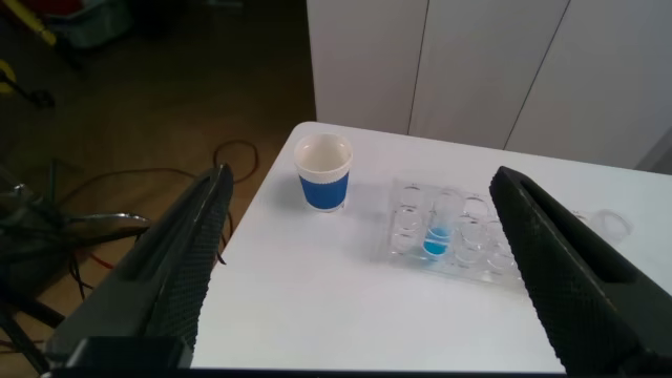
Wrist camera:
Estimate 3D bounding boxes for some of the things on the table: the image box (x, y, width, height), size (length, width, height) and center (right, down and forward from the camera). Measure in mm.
blue and white paper cup: [294, 133, 59, 79]; [72, 69, 89]; [-16, -16, 474] mm

